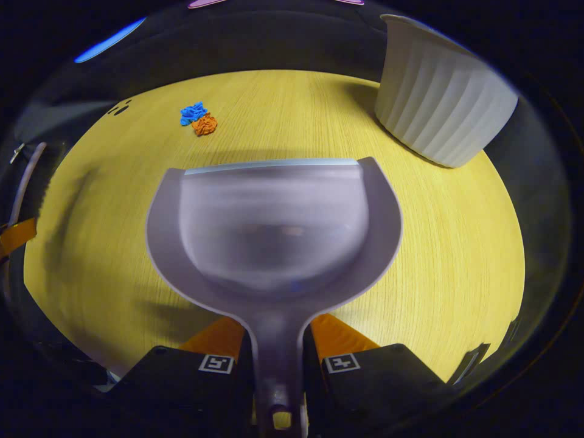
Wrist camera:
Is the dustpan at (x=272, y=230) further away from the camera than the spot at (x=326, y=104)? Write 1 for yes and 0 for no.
0
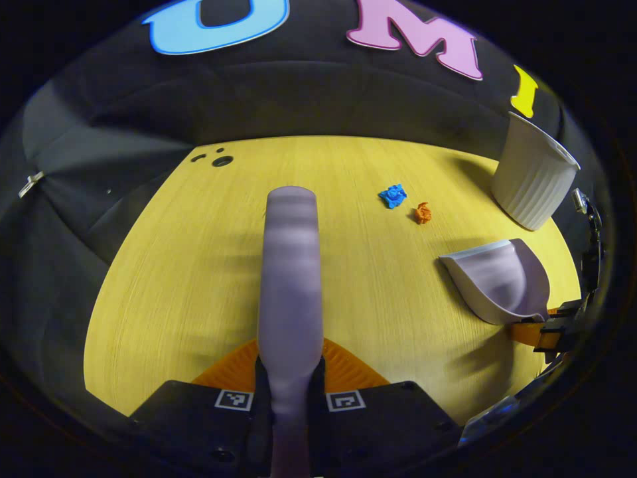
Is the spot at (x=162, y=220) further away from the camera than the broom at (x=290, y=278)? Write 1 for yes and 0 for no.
1
